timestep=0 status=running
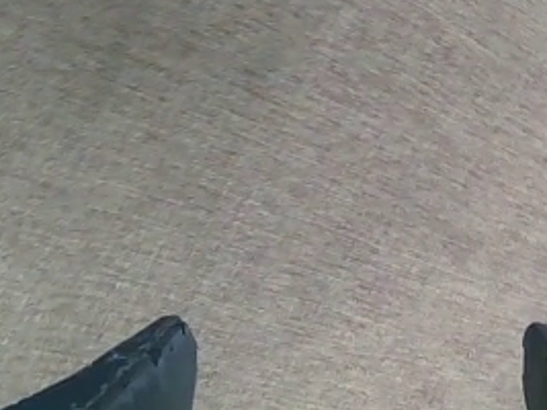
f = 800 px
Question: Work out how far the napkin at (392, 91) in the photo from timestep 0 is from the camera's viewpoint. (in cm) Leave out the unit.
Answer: 23.5

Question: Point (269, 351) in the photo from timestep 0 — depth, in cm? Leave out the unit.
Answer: 25.6

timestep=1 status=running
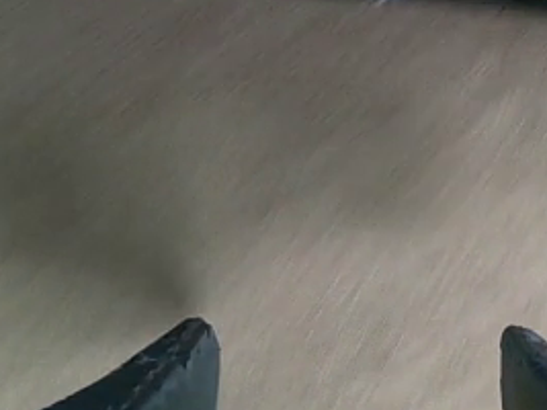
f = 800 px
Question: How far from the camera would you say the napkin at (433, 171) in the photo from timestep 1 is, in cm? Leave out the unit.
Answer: 17.0

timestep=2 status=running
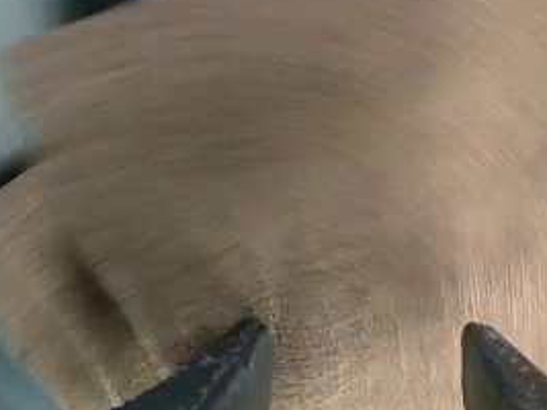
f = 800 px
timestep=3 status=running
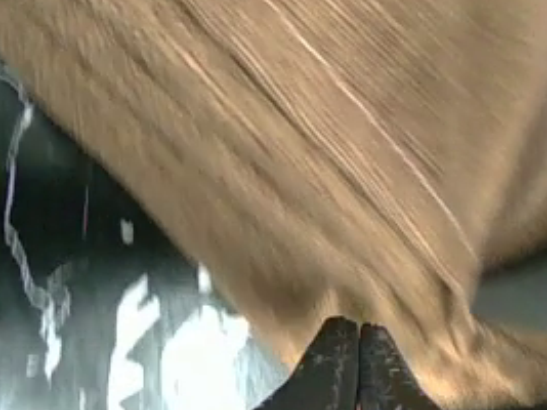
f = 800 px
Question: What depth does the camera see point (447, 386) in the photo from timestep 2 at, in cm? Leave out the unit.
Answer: 15.9

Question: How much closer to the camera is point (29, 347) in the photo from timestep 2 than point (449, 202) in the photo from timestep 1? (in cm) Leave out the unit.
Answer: 3.3

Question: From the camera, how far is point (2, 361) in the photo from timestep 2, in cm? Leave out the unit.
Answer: 14.7

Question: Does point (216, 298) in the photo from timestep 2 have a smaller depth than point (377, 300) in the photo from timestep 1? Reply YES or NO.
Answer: YES.

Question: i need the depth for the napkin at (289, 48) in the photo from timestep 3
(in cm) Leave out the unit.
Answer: 12.9

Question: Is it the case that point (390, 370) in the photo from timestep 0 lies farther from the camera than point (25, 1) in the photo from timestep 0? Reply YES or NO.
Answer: YES.

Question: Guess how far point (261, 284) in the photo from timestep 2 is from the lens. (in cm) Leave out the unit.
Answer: 14.2

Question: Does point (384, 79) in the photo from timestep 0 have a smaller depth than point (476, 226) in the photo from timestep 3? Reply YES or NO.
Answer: NO.

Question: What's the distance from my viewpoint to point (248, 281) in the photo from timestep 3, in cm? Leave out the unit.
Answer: 14.5

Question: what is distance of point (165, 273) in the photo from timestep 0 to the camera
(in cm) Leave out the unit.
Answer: 23.4

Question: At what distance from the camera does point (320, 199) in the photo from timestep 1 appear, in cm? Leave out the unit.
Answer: 16.6

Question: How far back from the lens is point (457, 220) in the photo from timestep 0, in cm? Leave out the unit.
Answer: 26.1

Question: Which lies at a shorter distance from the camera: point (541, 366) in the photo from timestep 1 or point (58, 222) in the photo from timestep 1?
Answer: point (541, 366) in the photo from timestep 1

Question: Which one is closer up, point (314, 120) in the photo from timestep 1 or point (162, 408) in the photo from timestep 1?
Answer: point (162, 408) in the photo from timestep 1

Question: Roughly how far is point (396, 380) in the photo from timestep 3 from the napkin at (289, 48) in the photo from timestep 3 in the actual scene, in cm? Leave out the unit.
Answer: 5.5

